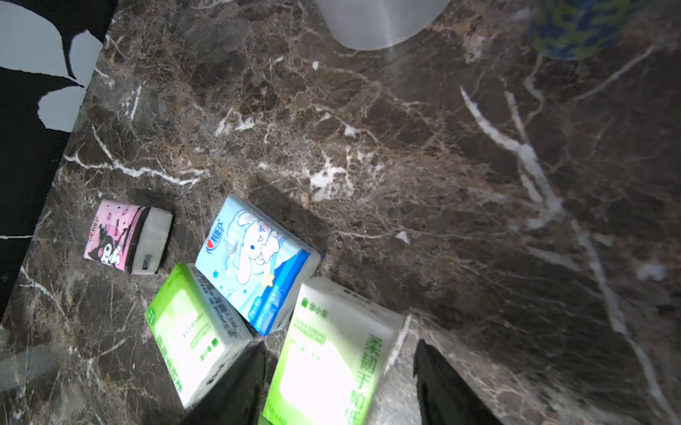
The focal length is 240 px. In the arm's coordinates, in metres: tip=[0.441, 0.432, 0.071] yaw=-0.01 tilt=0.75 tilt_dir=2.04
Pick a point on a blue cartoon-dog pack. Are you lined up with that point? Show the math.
Blue cartoon-dog pack: at (254, 257)
Going straight down, the gripper lands at: (357, 339)
Offset right in the picture: about -0.065 m
Offset up in the picture: about 0.037 m
Picture right, in the arm's axes = (cos(yaw), sin(yaw)) = (cos(-0.01), sin(-0.01)) = (1.000, -0.010)
Picture up, in the arm's axes = (-sin(yaw), cos(yaw)) = (0.010, 1.000)
Move = offset right * picture right + offset up * picture up = -0.065 * (1.000, -0.010) + 0.037 * (0.010, 1.000) = (-0.065, 0.038) m
New position = tip + move = (0.441, 0.432) + (-0.065, 0.038) = (0.376, 0.470) m
Distance to move = sqrt((-0.065)^2 + 0.038^2) = 0.075 m
Lined up (within 0.02 m)? 0.075 >= 0.02, so no
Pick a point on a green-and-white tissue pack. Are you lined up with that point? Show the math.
Green-and-white tissue pack: at (328, 367)
Going straight down, the gripper lands at: (357, 339)
Offset right in the picture: about -0.015 m
Offset up in the picture: about -0.013 m
Picture right, in the arm's axes = (cos(yaw), sin(yaw)) = (cos(-0.01), sin(-0.01)) = (1.000, -0.010)
Picture up, in the arm's axes = (-sin(yaw), cos(yaw)) = (0.010, 1.000)
Move = offset right * picture right + offset up * picture up = -0.015 * (1.000, -0.010) + (-0.013) * (0.010, 1.000) = (-0.015, -0.013) m
New position = tip + move = (0.441, 0.432) + (-0.015, -0.013) = (0.426, 0.419) m
Distance to move = sqrt((-0.015)^2 + (-0.013)^2) = 0.01985 m
Lined up (within 0.02 m)? 0.01985 < 0.02, so yes
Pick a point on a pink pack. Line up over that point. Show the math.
Pink pack: at (125, 238)
Going straight down, the gripper lands at: (357, 339)
Offset right in the picture: about -0.202 m
Offset up in the picture: about 0.053 m
Picture right, in the arm's axes = (cos(yaw), sin(yaw)) = (cos(-0.01), sin(-0.01)) = (1.000, -0.010)
Picture up, in the arm's axes = (-sin(yaw), cos(yaw)) = (0.010, 1.000)
Move = offset right * picture right + offset up * picture up = -0.202 * (1.000, -0.010) + 0.053 * (0.010, 1.000) = (-0.201, 0.055) m
New position = tip + move = (0.441, 0.432) + (-0.201, 0.055) = (0.240, 0.487) m
Distance to move = sqrt((-0.201)^2 + 0.055^2) = 0.208 m
Lined up before moving (within 0.02 m)? 0.208 >= 0.02, so no
